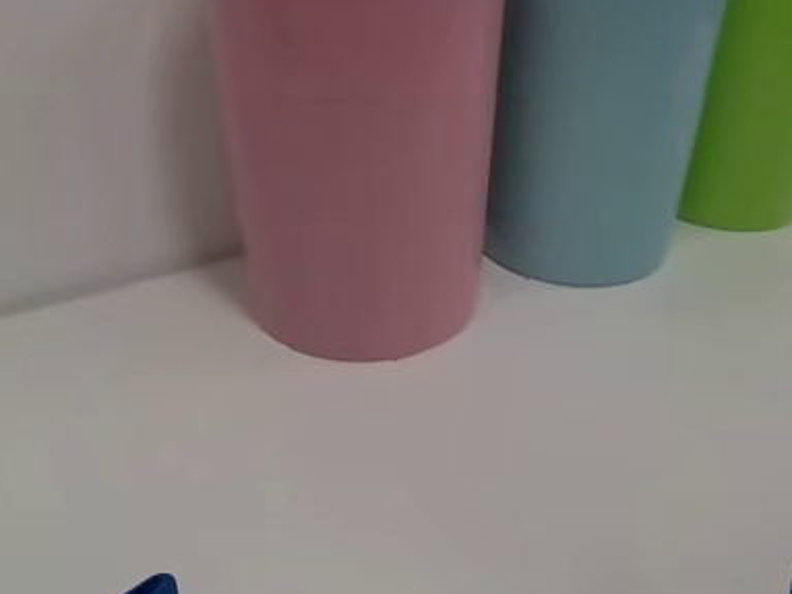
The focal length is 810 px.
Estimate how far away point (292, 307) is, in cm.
47.1
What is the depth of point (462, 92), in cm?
41.4
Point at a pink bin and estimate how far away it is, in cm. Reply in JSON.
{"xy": [360, 94], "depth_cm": 38.8}
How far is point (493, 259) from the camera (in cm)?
59.3
